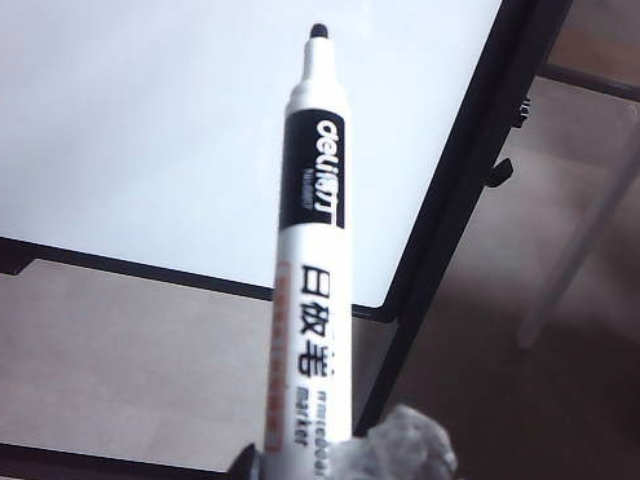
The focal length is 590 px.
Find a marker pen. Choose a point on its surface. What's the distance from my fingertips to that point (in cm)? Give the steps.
Where the fingertips would meet: pixel (307, 456), depth ≈ 9.6 cm
Marker pen: pixel (310, 352), depth ≈ 10.0 cm
Ahead = object depth − fingertip depth = 10.0 − 9.6 = 0.4 cm
Right of the fingertips ≈ 0.0 cm
Down from the fingertips ≈ -1.6 cm
Straight-line distance = √(ahead² + right² + down²) = √(0.4² + 0.0² + (-1.6)²) = 1.6 cm
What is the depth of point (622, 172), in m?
1.25
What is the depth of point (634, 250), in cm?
210.1
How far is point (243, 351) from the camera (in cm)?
137.5
